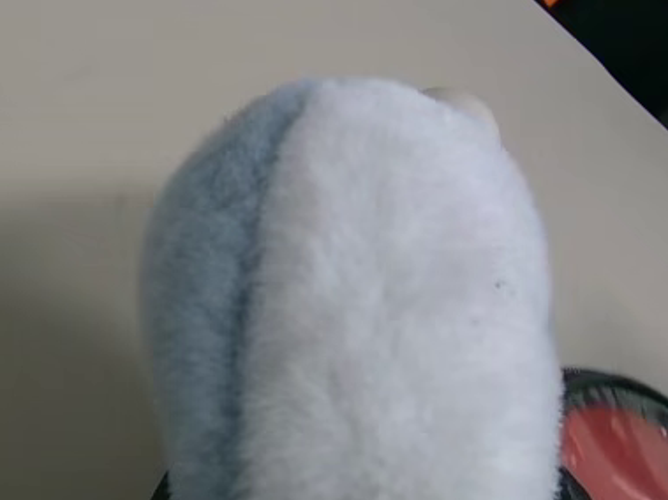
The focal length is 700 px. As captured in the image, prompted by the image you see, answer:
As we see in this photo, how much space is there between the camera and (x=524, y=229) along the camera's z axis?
73mm

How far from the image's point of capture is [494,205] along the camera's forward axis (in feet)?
0.231

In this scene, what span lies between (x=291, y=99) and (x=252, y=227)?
0.015 metres

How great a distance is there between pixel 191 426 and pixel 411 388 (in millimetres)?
19

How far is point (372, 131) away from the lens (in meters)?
0.067

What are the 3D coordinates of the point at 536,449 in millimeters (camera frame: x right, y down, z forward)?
(18, 18, 63)

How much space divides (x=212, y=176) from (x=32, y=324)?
80mm

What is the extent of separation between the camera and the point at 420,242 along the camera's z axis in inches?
2.49

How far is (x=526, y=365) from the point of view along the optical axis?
2.55 inches

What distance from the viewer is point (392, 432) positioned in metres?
0.056

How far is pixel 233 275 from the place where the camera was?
0.198ft

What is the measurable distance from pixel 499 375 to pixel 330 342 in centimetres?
1.6

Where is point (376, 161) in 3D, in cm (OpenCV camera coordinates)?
(0.4, -0.8, 6.6)

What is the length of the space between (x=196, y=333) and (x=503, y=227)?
0.032m

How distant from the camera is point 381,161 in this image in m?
0.066

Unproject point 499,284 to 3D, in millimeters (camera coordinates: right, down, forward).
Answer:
(15, 3, 66)

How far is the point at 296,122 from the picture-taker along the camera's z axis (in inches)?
2.62
